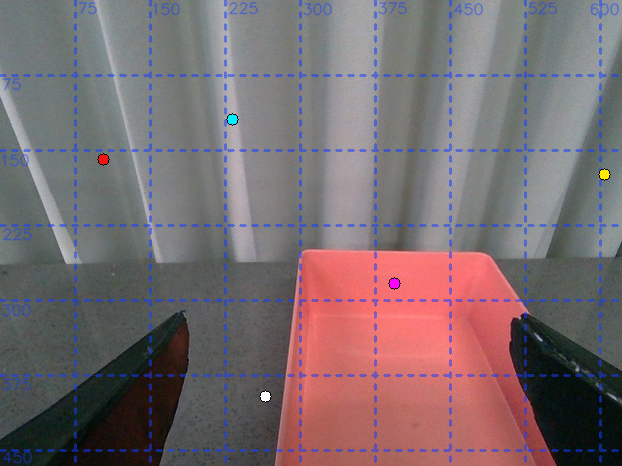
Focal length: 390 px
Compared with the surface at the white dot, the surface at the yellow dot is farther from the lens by 17.1 cm.
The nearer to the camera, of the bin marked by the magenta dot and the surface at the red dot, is the bin marked by the magenta dot.
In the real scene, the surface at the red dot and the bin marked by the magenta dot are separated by 48.5 cm, point to point.
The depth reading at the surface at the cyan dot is 54.9 cm.
